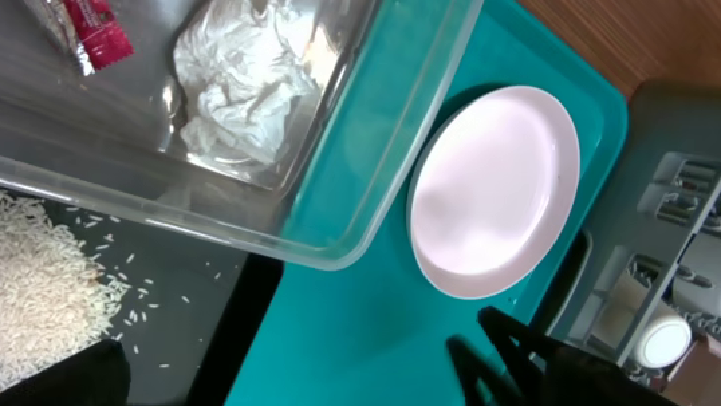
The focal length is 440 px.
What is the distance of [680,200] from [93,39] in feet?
1.512

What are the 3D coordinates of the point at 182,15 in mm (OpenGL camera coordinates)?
(-99, 104, -238)

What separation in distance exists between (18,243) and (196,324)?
12.0cm

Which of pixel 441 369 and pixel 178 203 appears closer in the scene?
pixel 178 203

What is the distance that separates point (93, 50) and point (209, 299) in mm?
175

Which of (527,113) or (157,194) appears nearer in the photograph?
(157,194)

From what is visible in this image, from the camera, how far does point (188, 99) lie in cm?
22.9

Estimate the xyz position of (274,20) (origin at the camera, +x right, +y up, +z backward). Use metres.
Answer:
(-0.042, 0.089, -0.211)

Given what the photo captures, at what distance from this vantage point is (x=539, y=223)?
429 millimetres

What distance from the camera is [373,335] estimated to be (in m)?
0.382

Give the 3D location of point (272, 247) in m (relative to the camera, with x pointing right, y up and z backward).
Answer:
(-0.040, -0.020, -0.198)

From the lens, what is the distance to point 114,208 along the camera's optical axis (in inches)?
6.29

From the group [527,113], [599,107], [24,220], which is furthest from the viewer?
[599,107]

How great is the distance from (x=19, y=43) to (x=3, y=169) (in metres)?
0.108

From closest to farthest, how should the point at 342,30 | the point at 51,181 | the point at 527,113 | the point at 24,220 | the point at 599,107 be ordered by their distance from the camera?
1. the point at 51,181
2. the point at 24,220
3. the point at 342,30
4. the point at 527,113
5. the point at 599,107

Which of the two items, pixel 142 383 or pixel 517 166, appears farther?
pixel 517 166

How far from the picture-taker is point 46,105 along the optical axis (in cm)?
22.0

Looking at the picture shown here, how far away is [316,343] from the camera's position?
355 millimetres

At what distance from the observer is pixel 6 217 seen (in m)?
0.226

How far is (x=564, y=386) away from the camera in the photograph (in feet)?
0.292

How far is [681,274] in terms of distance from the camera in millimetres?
480

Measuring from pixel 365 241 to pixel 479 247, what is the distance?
8.52 inches

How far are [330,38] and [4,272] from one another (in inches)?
9.26
